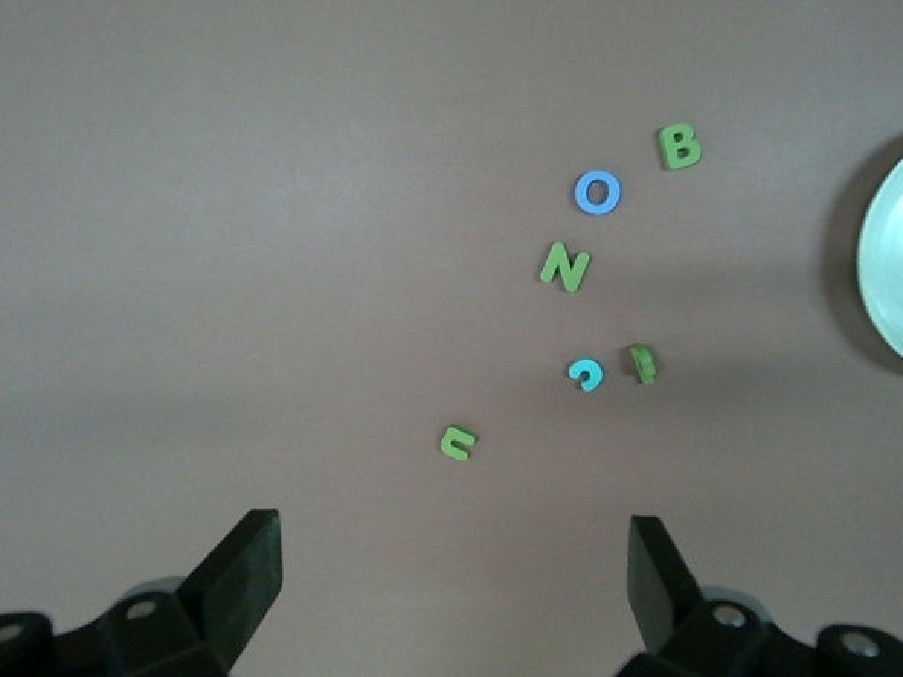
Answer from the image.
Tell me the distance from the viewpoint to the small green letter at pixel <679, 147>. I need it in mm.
Approximately 437 mm.

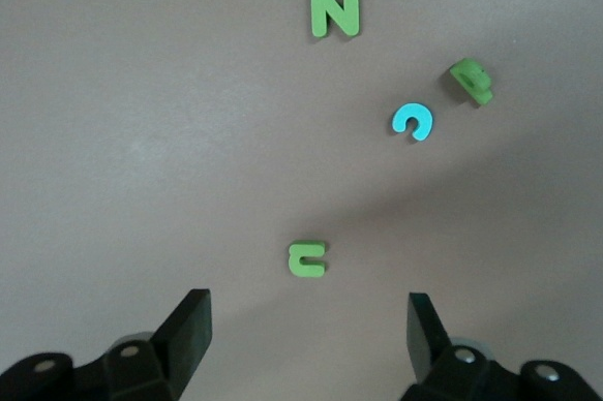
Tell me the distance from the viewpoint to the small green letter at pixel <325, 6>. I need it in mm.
Approximately 249 mm.

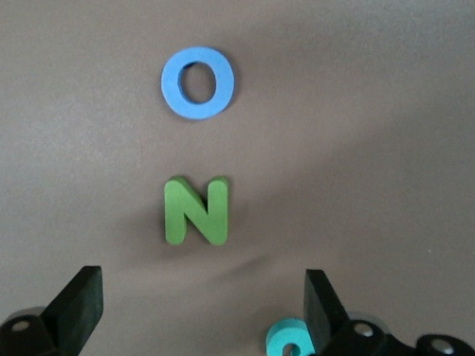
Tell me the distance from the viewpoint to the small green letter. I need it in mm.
Approximately 174 mm.

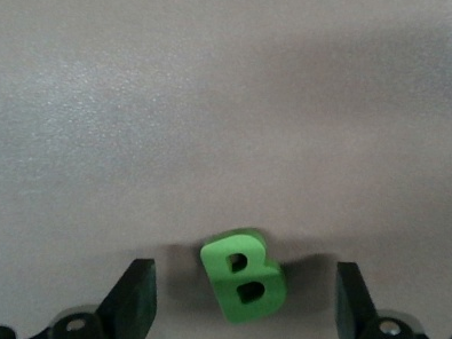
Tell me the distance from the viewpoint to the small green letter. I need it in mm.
Approximately 161 mm.

